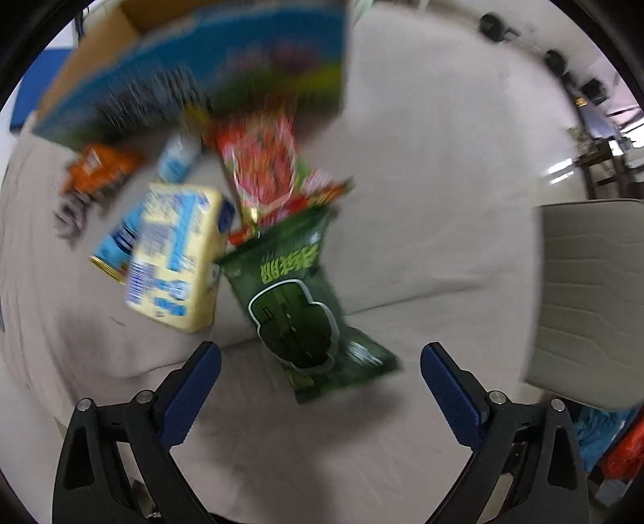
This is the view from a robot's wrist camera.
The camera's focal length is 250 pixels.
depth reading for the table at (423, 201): 0.16 m
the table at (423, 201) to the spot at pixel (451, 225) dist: 0.03 m
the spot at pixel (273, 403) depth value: 0.16 m
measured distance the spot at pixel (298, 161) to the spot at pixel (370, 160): 0.05 m
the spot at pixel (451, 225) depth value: 0.16 m
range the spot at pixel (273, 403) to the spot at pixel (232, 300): 0.08 m
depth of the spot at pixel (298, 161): 0.15 m
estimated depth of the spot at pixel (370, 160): 0.16 m
